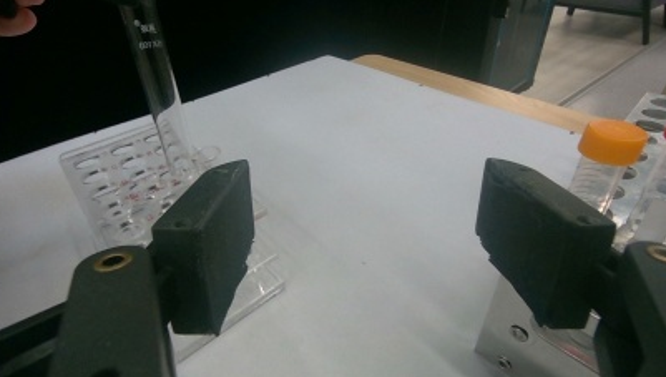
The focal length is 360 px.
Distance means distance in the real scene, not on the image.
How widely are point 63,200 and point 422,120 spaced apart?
1.231ft

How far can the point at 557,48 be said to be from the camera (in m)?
2.67

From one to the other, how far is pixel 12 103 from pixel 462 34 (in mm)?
1363

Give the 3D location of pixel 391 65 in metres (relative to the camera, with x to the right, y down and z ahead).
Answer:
(0.101, -0.213, 0.622)

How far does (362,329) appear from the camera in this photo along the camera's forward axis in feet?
0.71

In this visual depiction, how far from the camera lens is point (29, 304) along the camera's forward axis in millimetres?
247

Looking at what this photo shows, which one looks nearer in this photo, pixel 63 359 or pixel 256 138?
pixel 63 359

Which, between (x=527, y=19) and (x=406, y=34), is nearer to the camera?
(x=406, y=34)

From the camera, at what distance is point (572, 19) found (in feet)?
10.86

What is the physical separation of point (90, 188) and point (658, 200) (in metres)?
0.31

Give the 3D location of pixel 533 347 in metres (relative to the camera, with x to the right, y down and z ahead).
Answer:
(0.095, 0.075, 0.167)

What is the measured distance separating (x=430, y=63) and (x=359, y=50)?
0.31m

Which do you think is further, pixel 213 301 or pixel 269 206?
pixel 269 206

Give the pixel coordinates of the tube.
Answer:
(158,80)

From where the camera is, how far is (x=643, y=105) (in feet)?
0.87

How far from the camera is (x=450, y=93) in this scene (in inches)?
20.43

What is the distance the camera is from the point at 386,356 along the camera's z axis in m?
0.20

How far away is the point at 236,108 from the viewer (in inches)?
18.62
